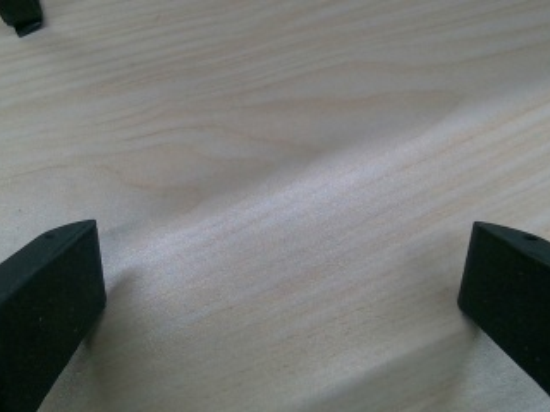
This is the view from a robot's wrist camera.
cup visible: false
